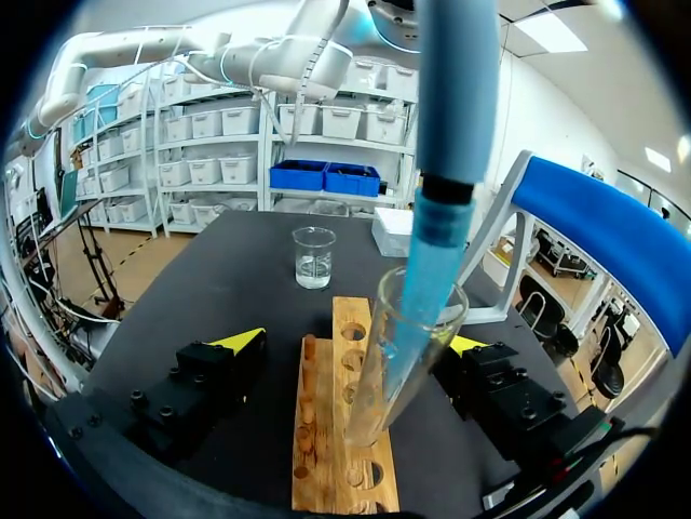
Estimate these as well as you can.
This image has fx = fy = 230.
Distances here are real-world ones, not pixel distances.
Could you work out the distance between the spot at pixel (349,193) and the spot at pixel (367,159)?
0.66 meters

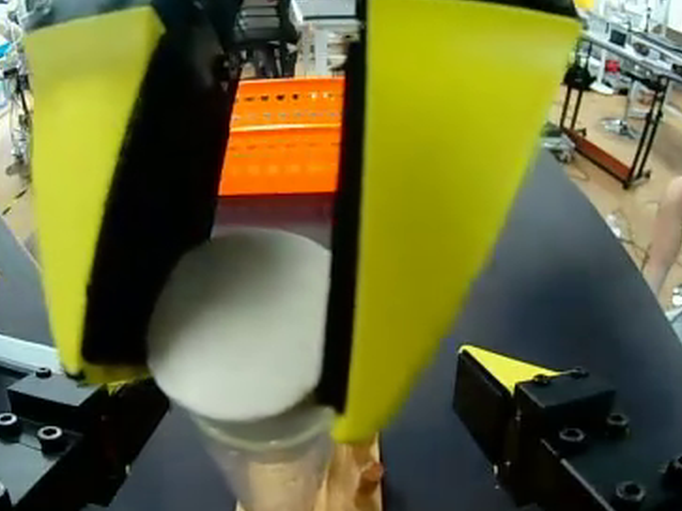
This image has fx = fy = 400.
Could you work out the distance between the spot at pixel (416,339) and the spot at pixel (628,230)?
2.09 meters

